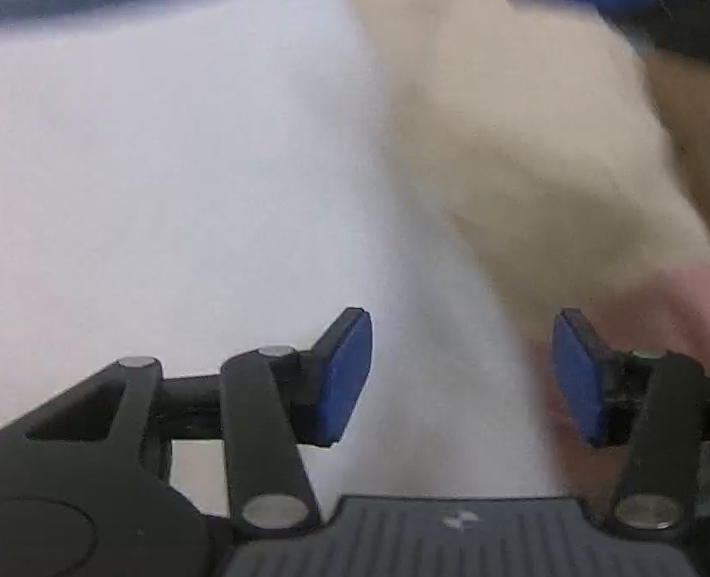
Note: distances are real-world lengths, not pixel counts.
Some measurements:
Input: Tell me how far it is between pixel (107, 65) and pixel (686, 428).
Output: 10.1 in
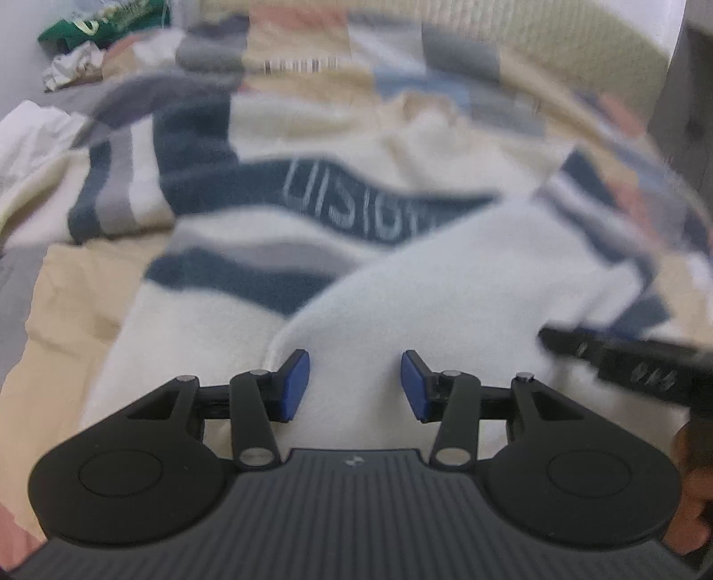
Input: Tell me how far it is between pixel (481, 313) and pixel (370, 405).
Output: 3.3 in
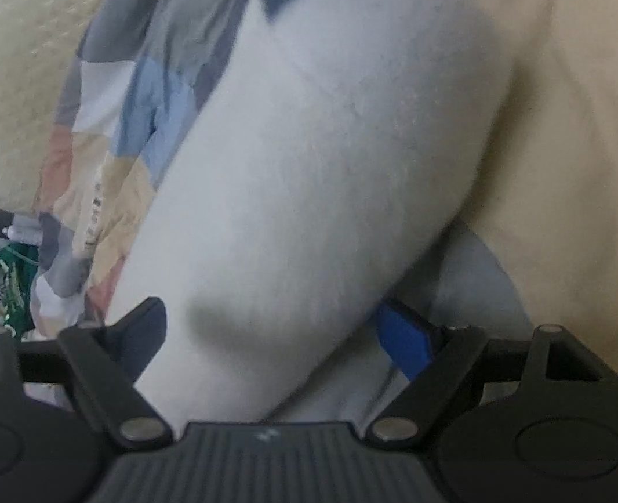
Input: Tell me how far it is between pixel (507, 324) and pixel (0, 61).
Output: 49.1 in
